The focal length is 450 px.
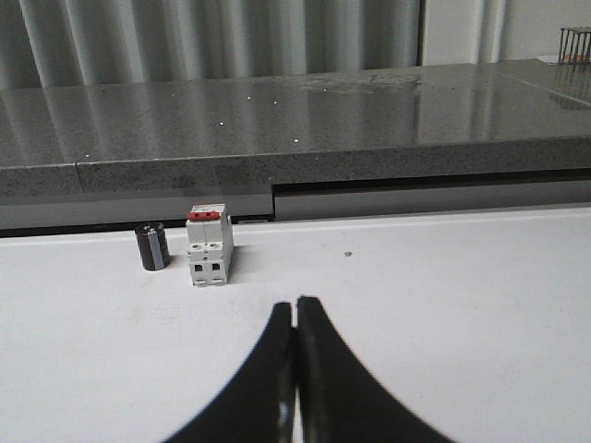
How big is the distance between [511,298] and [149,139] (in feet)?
1.58

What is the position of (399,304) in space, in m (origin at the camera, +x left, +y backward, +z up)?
(-0.099, -0.422, -0.086)

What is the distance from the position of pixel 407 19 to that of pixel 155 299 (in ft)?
3.02

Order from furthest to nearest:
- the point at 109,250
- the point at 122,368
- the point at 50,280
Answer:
the point at 109,250 → the point at 50,280 → the point at 122,368

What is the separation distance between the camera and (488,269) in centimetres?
46.7

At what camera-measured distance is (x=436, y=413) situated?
1.028ft

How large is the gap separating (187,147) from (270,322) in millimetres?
511

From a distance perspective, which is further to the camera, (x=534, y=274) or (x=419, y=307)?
(x=534, y=274)

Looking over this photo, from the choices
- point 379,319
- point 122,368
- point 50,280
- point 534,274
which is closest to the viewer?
point 122,368

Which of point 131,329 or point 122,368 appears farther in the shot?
point 131,329

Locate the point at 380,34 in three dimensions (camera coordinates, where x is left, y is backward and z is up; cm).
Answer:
(-21.7, -112.0, 43.1)

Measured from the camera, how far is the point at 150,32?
106.0 cm

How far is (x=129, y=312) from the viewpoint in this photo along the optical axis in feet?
1.43

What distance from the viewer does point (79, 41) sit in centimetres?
105.4

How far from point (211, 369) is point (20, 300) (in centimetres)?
23.5

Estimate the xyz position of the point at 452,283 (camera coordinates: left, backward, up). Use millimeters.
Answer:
(-156, -447, -72)

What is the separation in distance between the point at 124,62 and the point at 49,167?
64.7cm

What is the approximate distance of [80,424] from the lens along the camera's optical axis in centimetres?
32.3

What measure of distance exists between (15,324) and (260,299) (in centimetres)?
23.0

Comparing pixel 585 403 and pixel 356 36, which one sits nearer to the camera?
pixel 585 403

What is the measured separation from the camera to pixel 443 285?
44.5cm

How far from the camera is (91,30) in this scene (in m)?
1.06

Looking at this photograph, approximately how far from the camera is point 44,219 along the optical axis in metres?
0.59
